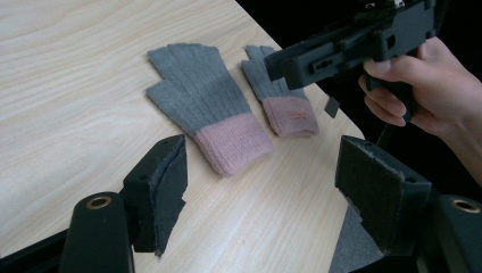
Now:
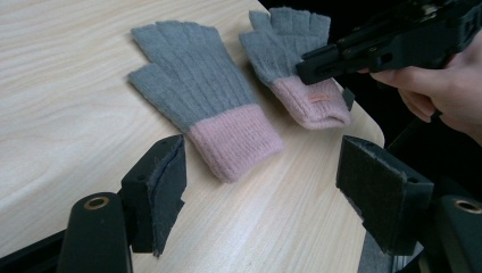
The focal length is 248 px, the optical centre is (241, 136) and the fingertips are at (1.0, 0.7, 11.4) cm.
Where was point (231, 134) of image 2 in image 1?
[229, 138]
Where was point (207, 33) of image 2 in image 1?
[209, 52]
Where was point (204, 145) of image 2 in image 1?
[207, 146]
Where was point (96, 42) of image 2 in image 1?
[120, 63]
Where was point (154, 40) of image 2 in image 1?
[166, 60]
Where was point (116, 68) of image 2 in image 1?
[136, 84]
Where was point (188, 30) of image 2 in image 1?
[193, 50]
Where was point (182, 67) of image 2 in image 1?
[189, 82]
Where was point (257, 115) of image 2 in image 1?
[251, 122]
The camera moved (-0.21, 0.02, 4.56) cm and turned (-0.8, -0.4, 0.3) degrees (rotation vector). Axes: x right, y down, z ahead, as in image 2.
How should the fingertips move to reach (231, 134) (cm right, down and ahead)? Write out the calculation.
In image 1: (229, 138)
Lens distortion: small
With the camera's turn undone = (229, 138) rotated by (0.8, 0.4, -0.3) degrees = (231, 135)
Parallax in y = 135 - 134 = 1 px, too small to triangulate
Depth by eye ≈ 19.8 cm
Right of the camera = (x - centre x) * depth / focal length = (231 - 241) * 19.8 / 248 = -0.8 cm
Down from the camera = (y - centre y) * depth / focal length = (134 - 136) * 19.8 / 248 = -0.2 cm
From the fingertips = (right, down, depth) - fingertips = (-0.8, -0.2, 19.8) - (1.0, 0.7, 11.4) = (-1.8, -0.9, 8.4) cm
Between the fingers? no
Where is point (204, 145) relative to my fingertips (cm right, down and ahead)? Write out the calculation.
In image 1: (207, 146)
Lens distortion: small
With the camera's turn undone = (207, 146) rotated by (0.8, 0.4, -0.3) degrees = (209, 143)
Parallax in x = 209 - 204 = 5 px, too small to triangulate
Depth by eye ≈ 18.3 cm
Right of the camera = (x - centre x) * depth / focal length = (204 - 241) * 18.3 / 248 = -2.7 cm
Down from the camera = (y - centre y) * depth / focal length = (145 - 136) * 18.3 / 248 = 0.7 cm
From the fingertips = (right, down, depth) - fingertips = (-2.7, 0.7, 18.3) - (1.0, 0.7, 11.4) = (-3.7, 0.0, 6.9) cm
Between the fingers? no
